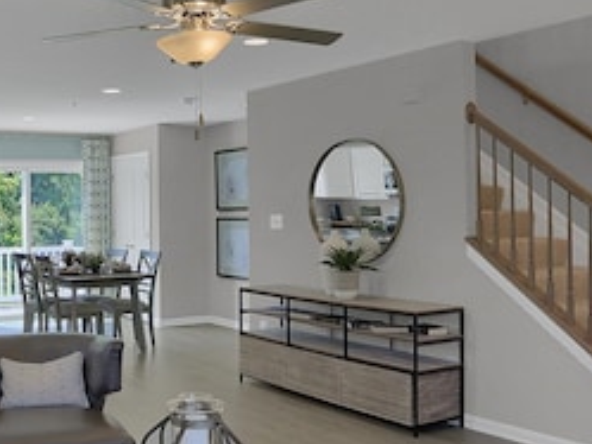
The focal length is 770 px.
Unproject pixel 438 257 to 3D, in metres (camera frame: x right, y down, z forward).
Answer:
(0.88, 0.23, 5.42)

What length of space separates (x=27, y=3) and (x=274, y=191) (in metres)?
3.36

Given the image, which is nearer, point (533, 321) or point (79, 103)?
point (533, 321)

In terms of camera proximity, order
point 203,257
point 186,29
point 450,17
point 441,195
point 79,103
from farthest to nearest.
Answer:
point 203,257 > point 79,103 > point 441,195 > point 450,17 > point 186,29

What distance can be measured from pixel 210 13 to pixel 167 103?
4376mm

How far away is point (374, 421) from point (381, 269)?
1099mm

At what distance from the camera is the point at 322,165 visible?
20.3 ft

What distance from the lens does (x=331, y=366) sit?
539cm

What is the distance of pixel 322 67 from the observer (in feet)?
19.3

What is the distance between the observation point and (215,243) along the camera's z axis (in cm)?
931

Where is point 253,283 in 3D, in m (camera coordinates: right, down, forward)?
(-0.41, 0.55, 6.96)

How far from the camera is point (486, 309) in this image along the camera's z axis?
5140 millimetres

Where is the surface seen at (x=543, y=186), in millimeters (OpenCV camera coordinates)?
(1676, -254, 6028)

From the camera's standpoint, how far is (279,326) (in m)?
6.45

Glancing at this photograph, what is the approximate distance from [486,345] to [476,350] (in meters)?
0.07

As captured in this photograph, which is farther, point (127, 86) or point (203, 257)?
point (203, 257)

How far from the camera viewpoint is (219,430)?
75.9 inches

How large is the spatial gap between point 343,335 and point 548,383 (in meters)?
1.29

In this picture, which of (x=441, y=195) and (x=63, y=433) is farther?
(x=441, y=195)

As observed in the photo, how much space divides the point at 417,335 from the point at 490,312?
494 millimetres

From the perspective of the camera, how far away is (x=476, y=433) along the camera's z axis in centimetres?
510

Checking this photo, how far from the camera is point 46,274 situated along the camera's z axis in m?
7.10

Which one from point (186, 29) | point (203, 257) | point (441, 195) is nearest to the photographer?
point (186, 29)
